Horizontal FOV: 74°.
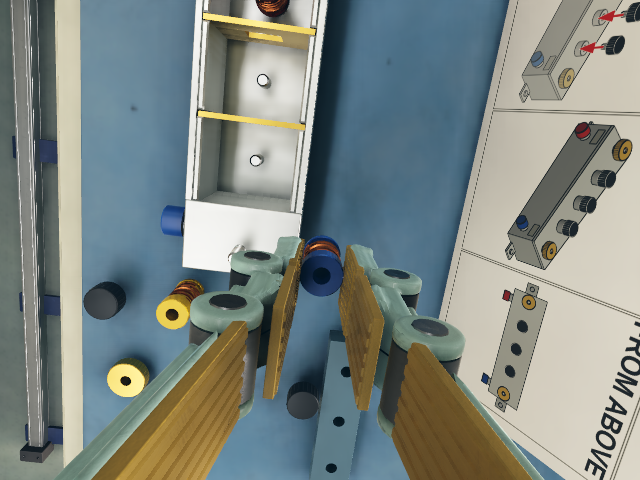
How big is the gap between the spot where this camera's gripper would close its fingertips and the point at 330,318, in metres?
0.150

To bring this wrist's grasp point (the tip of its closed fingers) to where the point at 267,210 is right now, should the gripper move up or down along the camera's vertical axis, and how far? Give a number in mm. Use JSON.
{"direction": "up", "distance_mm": 40}

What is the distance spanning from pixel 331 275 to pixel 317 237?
42 mm

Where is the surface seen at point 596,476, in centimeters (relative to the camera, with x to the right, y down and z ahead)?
(15.5, 13.2, 23.9)

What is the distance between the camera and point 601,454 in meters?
0.236

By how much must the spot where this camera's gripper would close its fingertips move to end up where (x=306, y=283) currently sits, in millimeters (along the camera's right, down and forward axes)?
(-8, 0, 17)

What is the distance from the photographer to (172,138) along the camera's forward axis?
1.011 feet

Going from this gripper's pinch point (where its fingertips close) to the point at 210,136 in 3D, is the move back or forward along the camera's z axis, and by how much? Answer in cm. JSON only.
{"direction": "forward", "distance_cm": 7.3}

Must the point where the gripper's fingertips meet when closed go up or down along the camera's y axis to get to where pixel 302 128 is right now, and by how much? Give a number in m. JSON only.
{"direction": "up", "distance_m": 0.088}

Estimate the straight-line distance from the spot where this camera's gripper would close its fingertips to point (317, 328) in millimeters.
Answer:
155

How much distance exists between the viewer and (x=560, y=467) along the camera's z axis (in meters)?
0.256

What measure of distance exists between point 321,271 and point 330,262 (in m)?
0.025

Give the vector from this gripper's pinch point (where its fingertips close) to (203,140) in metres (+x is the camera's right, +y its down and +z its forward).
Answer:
(-0.071, -0.081, 0.057)

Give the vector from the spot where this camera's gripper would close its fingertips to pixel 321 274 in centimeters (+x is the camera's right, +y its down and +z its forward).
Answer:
(0.0, -0.3, 3.3)

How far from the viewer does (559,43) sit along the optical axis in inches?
10.02

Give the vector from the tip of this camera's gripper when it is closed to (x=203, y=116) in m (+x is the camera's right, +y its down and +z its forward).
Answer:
(-0.069, -0.094, 0.051)

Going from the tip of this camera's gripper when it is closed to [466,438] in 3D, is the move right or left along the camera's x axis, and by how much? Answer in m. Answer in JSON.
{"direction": "right", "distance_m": 0.028}

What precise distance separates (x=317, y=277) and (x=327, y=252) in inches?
0.64

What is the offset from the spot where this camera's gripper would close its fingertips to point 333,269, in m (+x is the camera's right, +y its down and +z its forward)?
(0.006, -0.007, 0.015)

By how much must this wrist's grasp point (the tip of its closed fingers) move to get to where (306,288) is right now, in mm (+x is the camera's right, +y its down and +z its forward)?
(-8, 3, 17)
